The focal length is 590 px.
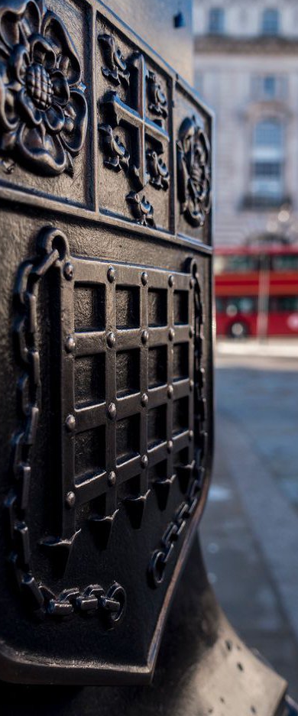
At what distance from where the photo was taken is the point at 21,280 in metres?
0.53

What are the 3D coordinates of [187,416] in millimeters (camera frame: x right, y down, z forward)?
(58, 87, 892)

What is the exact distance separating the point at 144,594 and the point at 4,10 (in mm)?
667

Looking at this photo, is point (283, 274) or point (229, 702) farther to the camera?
point (283, 274)

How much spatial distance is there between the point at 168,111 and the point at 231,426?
4557 mm

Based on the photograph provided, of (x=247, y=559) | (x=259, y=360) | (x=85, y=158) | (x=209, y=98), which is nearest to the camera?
(x=85, y=158)

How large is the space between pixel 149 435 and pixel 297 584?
5.82 feet

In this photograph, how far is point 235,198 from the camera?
20229 mm

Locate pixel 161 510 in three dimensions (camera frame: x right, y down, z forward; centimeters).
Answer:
(2, 21, 82)

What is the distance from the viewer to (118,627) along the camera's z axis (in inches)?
27.6

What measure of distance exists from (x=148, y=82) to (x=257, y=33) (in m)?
23.7

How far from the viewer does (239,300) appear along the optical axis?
46.8 ft

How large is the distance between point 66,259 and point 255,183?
69.0 ft

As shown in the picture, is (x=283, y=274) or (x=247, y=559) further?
(x=283, y=274)

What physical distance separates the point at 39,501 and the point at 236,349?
11759 mm

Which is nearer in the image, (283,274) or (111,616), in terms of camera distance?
(111,616)

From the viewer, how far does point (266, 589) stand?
227 centimetres

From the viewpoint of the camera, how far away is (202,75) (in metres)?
20.0

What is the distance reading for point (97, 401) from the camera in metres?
0.64

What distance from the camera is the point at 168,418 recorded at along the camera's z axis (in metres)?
0.81

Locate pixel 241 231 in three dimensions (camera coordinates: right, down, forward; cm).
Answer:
(319, -438, 2041)

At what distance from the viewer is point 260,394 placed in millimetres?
6897

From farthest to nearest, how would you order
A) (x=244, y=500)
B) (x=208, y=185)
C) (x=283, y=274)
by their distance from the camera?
(x=283, y=274) > (x=244, y=500) > (x=208, y=185)
